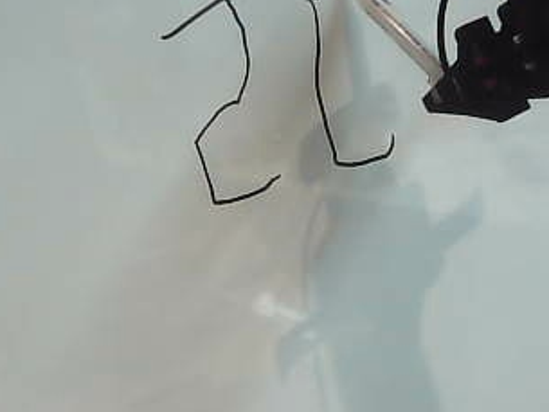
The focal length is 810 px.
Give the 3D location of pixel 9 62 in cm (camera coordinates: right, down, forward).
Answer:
(-16.8, -9.2, 51.4)

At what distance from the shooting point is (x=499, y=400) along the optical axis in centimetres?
70.4

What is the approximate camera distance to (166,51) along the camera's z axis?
0.556 m

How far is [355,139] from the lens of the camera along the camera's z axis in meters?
0.622

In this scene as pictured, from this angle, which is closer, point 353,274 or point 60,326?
point 60,326

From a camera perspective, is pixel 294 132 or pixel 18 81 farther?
pixel 294 132

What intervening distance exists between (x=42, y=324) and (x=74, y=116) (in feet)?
0.465

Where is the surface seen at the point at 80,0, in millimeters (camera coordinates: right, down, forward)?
(-126, -133, 529)

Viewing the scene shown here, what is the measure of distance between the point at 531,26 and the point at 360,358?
28.8cm

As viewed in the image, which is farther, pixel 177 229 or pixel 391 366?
pixel 391 366

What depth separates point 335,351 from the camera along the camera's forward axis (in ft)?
2.076

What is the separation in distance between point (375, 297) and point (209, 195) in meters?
0.161

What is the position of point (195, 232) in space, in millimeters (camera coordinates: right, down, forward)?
(-56, 19, 575)

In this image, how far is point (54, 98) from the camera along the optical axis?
1.730ft

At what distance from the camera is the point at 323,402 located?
0.632 metres

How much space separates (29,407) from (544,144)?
456mm

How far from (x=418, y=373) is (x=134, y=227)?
269mm

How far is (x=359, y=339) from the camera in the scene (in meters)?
0.640

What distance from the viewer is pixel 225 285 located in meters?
0.589

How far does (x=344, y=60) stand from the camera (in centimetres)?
61.2

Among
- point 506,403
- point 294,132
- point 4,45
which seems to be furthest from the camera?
point 506,403

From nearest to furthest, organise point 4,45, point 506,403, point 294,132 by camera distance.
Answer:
point 4,45
point 294,132
point 506,403

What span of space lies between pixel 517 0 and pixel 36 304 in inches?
13.58
